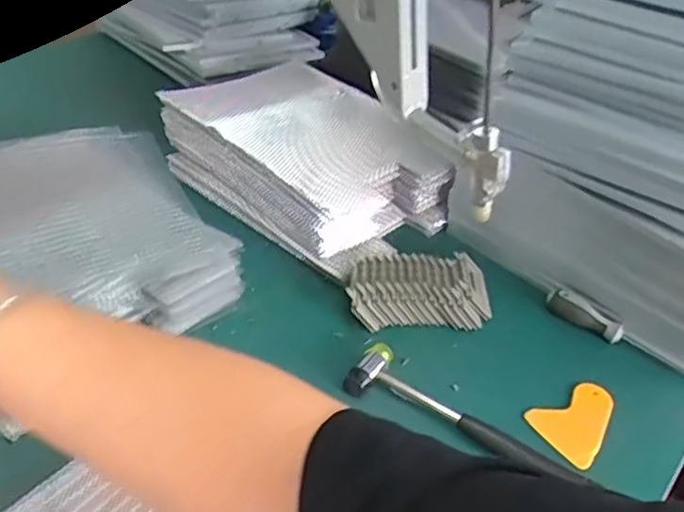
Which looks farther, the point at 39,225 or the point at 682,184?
the point at 39,225

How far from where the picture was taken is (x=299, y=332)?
69.0 cm

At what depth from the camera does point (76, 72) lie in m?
1.100

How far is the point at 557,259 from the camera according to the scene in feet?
2.408

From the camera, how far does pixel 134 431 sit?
32.6 cm

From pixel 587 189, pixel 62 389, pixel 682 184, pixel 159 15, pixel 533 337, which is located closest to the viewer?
pixel 62 389

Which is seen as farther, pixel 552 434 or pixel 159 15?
pixel 159 15

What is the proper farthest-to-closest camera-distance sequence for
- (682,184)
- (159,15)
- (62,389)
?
(159,15)
(682,184)
(62,389)

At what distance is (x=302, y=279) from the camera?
0.757 m

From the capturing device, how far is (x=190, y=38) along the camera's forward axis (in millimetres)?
1061

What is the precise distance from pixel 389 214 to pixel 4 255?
1.519ft

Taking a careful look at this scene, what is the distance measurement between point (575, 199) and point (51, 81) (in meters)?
0.883

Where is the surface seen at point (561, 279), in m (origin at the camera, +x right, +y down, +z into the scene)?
(0.254, 0.027, 0.747)

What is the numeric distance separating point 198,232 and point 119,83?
1.809 ft

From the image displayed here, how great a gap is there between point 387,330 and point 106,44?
73.7cm

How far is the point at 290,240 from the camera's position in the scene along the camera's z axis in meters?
0.785

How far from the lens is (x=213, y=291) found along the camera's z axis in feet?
2.178

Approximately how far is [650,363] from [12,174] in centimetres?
72.5

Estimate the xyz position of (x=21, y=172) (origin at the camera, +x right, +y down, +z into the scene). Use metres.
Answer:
(-0.347, -0.090, 0.700)

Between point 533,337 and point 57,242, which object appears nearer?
point 57,242

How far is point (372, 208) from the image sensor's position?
2.488 ft

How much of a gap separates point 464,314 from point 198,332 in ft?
0.933

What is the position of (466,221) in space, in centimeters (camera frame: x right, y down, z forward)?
(15.6, -4.3, 80.9)
